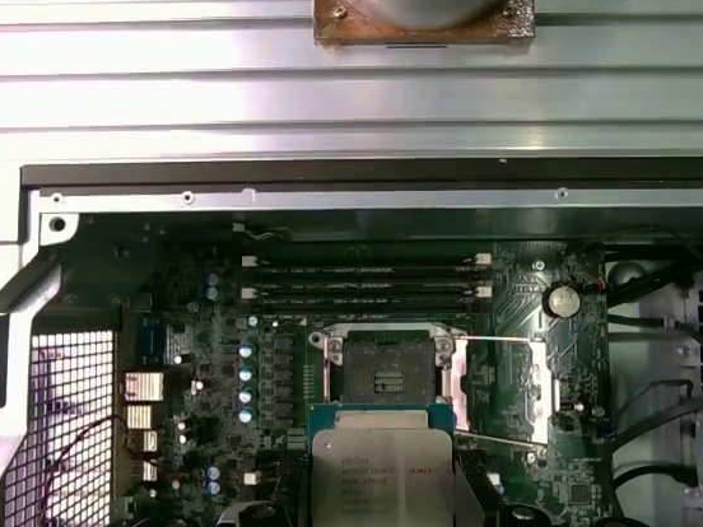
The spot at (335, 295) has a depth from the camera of 330mm.
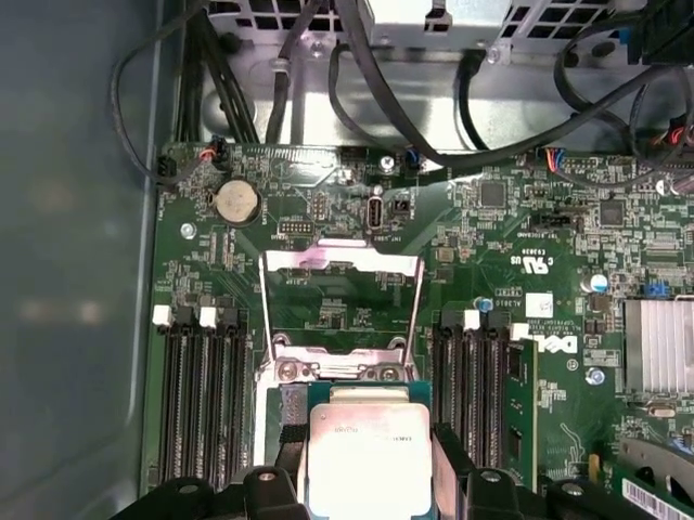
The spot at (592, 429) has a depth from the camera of 199mm.
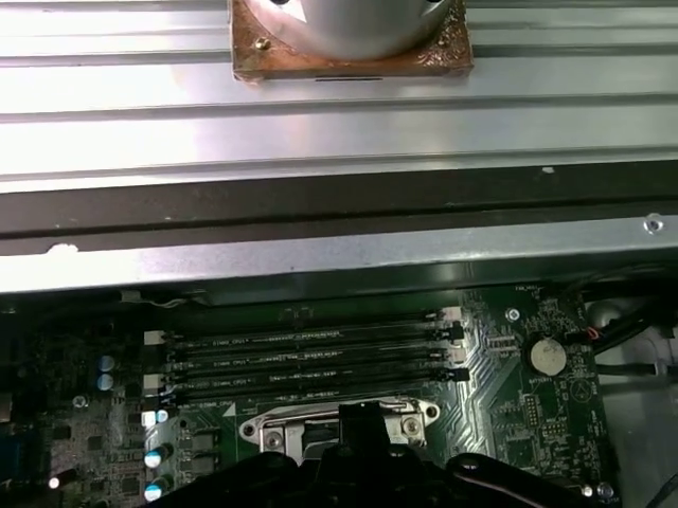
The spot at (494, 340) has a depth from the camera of 229mm.
